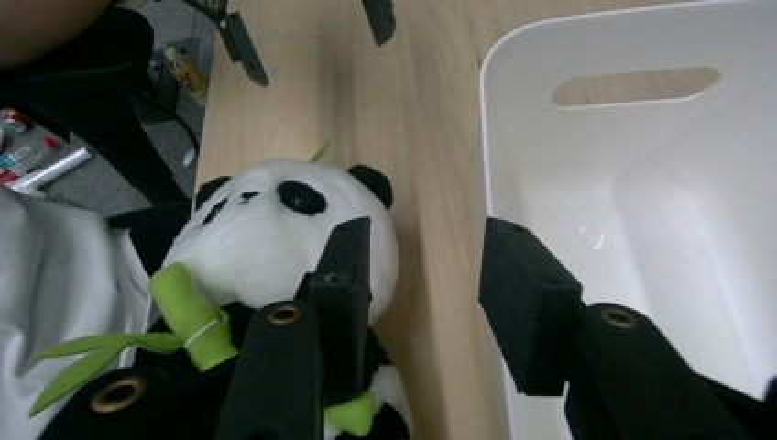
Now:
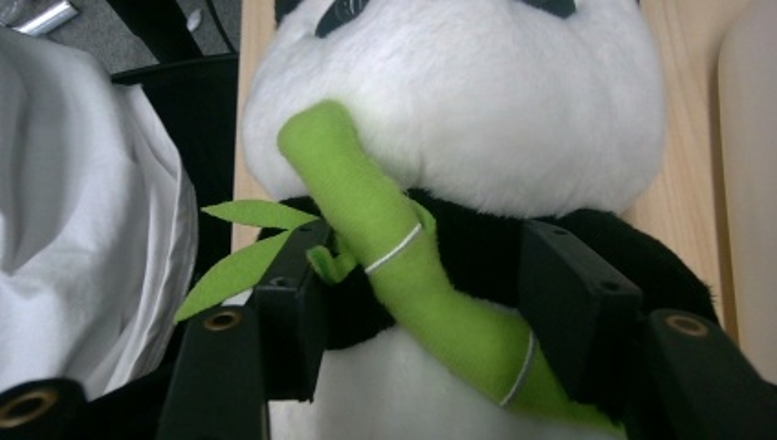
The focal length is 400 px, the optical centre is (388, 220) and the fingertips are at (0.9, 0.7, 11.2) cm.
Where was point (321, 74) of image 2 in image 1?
[189, 247]
